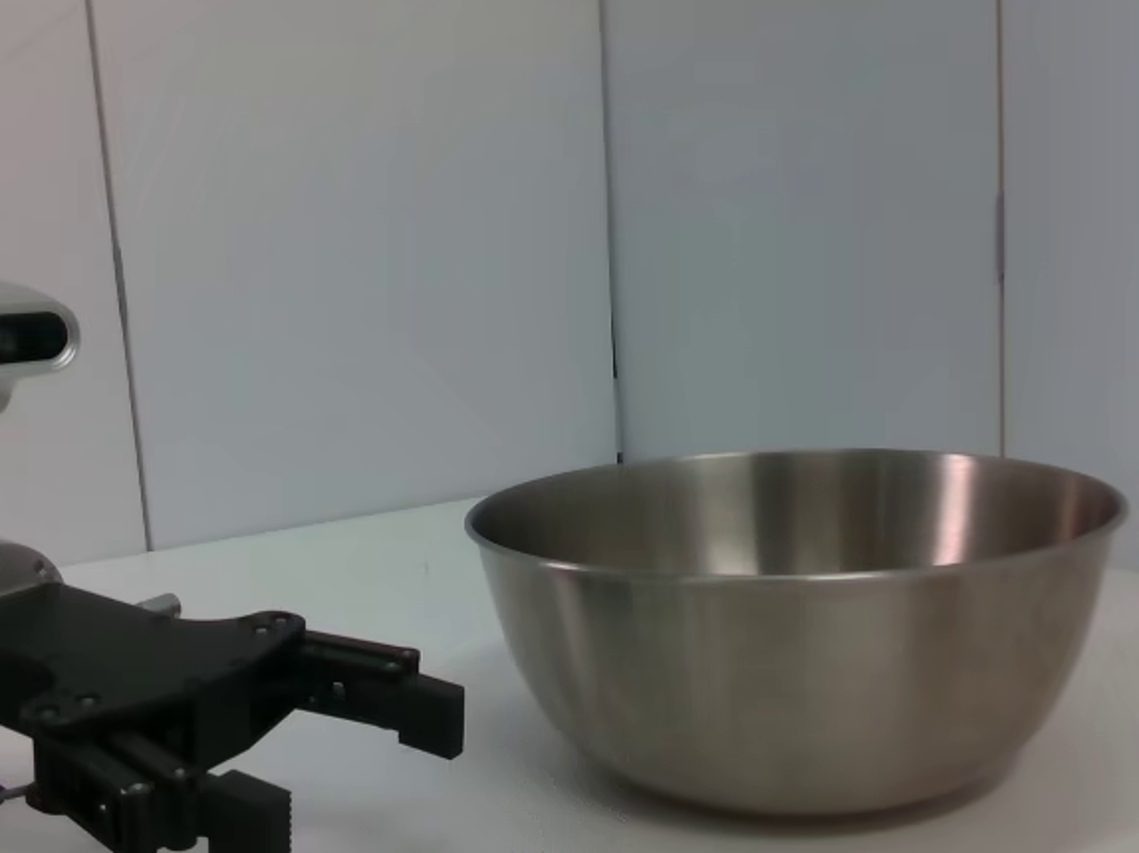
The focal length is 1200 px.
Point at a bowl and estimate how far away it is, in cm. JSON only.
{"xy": [798, 623], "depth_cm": 32.9}
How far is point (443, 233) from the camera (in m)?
0.90
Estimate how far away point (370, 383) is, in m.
0.89
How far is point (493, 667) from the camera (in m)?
0.55
